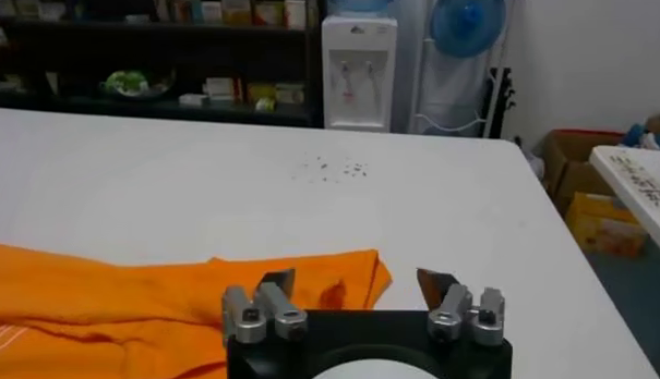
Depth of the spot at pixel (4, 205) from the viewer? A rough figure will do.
Depth: 0.52m.
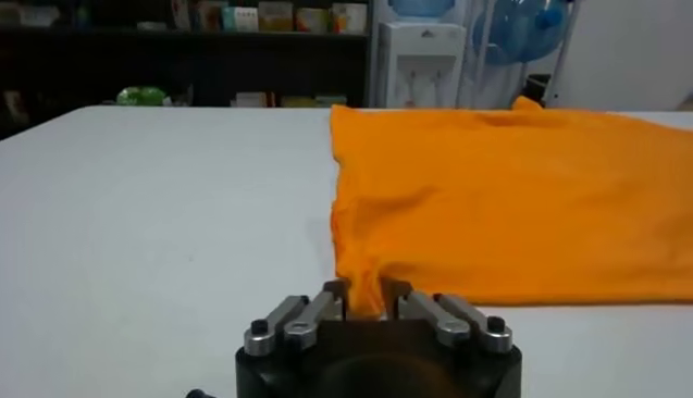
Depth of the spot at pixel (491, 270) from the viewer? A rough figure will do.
Depth: 0.27m.
